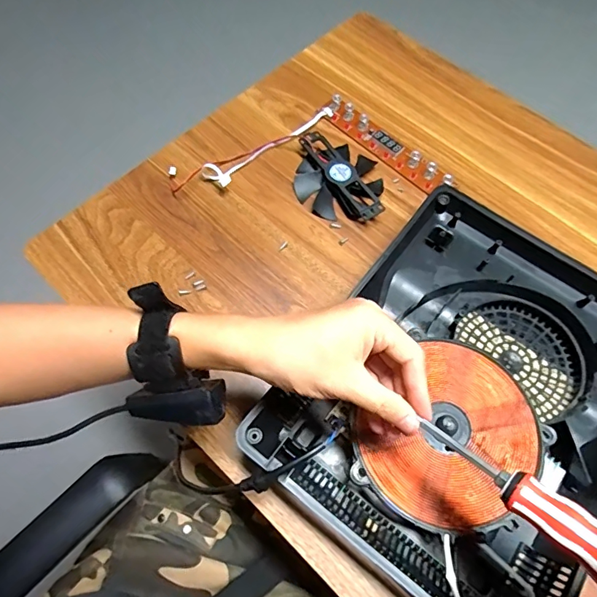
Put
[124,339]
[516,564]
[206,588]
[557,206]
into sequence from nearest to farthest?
[124,339] < [516,564] < [206,588] < [557,206]

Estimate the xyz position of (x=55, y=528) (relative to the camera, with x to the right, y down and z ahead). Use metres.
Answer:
(-0.254, 0.241, 0.477)

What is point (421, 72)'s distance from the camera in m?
0.649

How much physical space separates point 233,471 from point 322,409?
3.90 inches

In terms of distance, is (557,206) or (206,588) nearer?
(206,588)

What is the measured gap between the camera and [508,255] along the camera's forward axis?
1.580 ft

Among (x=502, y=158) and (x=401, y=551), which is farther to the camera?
(x=502, y=158)

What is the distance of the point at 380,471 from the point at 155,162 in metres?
0.444

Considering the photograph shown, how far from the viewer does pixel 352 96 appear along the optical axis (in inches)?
24.51

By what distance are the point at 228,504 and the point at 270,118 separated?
19.21 inches

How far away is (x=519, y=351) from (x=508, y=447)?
115 mm

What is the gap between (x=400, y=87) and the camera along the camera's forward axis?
636 mm

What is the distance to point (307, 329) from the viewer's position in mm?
302

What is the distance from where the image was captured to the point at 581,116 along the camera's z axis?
2251 millimetres

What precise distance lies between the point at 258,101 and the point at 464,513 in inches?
20.99

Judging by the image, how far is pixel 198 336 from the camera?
1.004 feet

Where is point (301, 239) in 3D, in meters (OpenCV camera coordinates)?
(0.003, -0.068, 0.526)

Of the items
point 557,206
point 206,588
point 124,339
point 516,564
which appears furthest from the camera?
point 557,206

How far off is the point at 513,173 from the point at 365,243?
22.5cm

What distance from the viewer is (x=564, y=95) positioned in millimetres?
2282

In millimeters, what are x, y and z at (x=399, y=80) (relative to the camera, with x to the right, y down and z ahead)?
(142, -307, 642)

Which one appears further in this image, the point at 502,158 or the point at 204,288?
the point at 502,158

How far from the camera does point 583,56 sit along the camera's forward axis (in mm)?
2185
